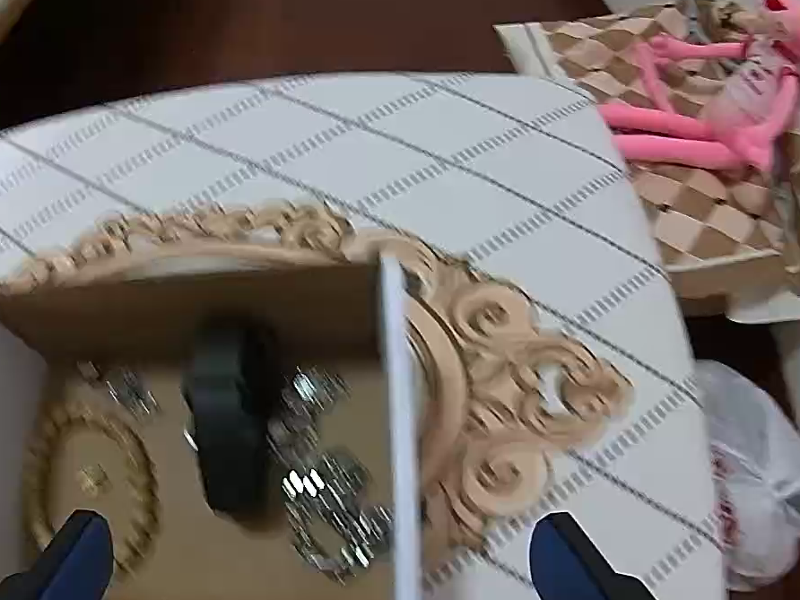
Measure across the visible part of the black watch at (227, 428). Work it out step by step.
Actual size ≈ 7.7 cm
Endpoints: (219, 515), (239, 317)
Size in pixels = √((239 − 219)² + (515 − 317)²) = 199 px
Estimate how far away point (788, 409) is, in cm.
55.8
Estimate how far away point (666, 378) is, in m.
0.229
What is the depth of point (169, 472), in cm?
23.7
